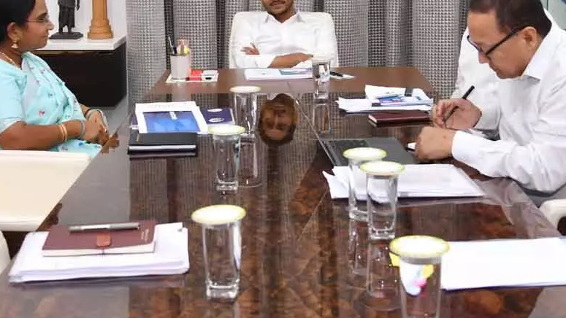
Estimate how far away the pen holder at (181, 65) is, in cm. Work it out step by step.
Endpoints: (180, 54), (180, 80)
Actual size: about 9.1 cm
Size in the image = 80 - 54 = 26 px
Focal length: about 850 px
Depth = focal length * actual size / size in the image = 850 * 9.1 / 26 = 297.5 cm
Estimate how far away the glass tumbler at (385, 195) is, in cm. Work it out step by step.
Endpoints: (382, 160), (382, 240)
Actual size: about 13.5 cm
Size in the image = 240 - 160 = 80 px
Depth = focal length * actual size / size in the image = 850 * 13.5 / 80 = 143.4 cm
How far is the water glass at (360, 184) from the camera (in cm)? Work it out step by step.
Endpoints: (371, 147), (351, 219)
Actual size: about 13.6 cm
Size in the image = sqrt((371 - 351)^2 + (219 - 147)^2) = 75 px
Depth = focal length * actual size / size in the image = 850 * 13.6 / 75 = 154.1 cm
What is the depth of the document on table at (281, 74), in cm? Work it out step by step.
Endpoints: (244, 75), (312, 73)
Actual size: about 25.0 cm
Size in the image = sqrt((312 - 244)^2 + (75 - 73)^2) = 68 px
Depth = focal length * actual size / size in the image = 850 * 25.0 / 68 = 312.5 cm
